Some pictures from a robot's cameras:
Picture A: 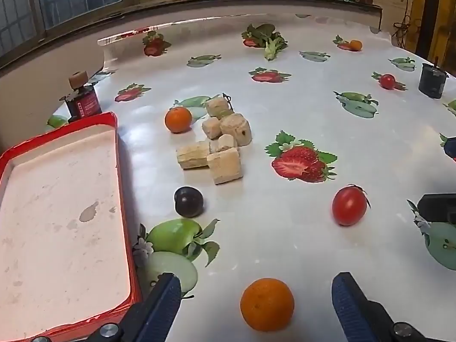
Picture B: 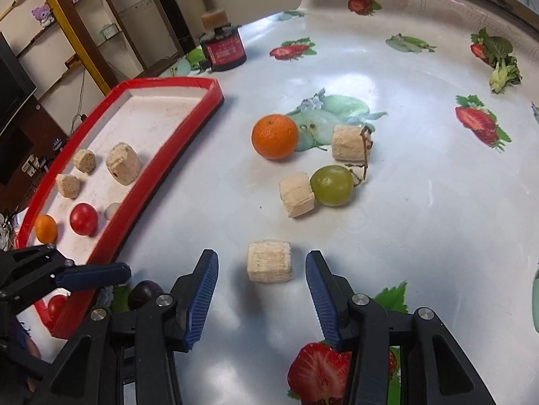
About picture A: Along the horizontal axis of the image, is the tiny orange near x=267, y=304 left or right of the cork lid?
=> right
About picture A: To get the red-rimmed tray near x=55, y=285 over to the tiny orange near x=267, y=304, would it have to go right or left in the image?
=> right
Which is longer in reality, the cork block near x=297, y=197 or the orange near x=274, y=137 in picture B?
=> orange
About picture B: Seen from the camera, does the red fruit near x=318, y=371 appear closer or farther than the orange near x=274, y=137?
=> closer
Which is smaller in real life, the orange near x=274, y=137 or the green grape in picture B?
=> green grape
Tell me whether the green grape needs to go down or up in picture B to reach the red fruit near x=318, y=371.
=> down
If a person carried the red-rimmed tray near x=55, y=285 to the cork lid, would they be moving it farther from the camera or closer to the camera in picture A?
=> farther
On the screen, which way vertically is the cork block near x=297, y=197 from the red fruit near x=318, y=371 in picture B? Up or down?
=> up
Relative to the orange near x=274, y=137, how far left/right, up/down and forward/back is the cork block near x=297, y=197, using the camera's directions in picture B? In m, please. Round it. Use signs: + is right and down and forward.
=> 0.01, 0.04, -0.03
